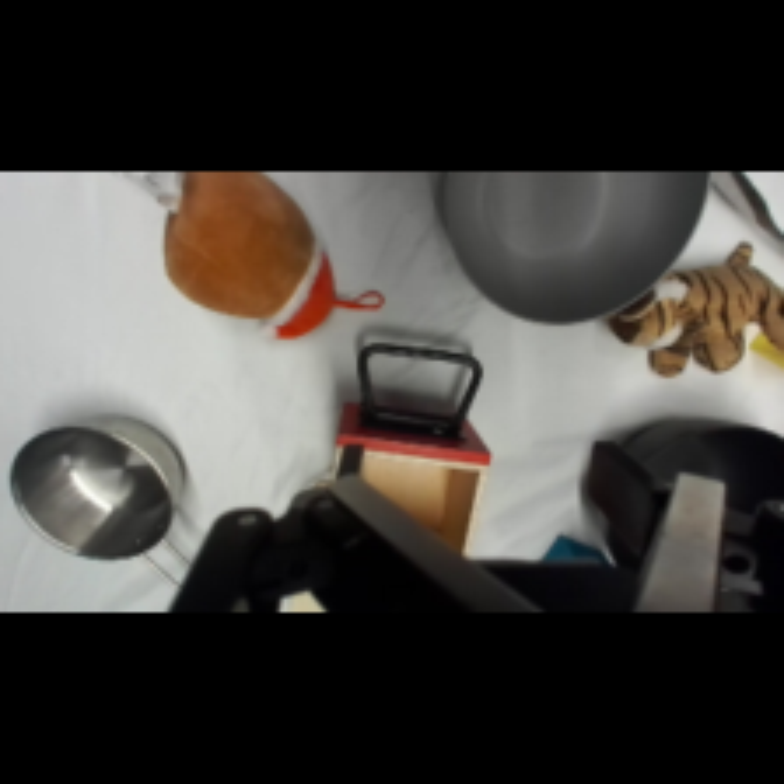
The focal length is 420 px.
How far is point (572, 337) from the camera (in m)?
0.385
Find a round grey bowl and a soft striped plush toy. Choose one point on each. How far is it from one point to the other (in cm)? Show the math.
Round grey bowl: at (544, 246), depth ≈ 35.2 cm
Soft striped plush toy: at (705, 313), depth ≈ 32.2 cm
Difference in the image plane ≈ 12.7 cm
Depth difference = 35.2 − 32.2 = 3.0 cm
Total distance = √(difference in the image plane² + depth difference²) = √(12.7² + 3.0²) = 13.0 cm
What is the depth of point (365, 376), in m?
0.353
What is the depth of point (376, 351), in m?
0.351
